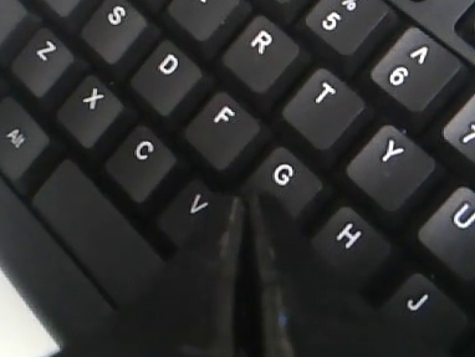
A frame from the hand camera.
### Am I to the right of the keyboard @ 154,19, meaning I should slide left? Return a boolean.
True

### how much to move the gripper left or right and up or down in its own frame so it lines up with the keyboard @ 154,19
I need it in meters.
Left: 0.022 meters, up: 0.039 meters

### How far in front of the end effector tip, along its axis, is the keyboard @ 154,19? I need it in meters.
0.050 meters

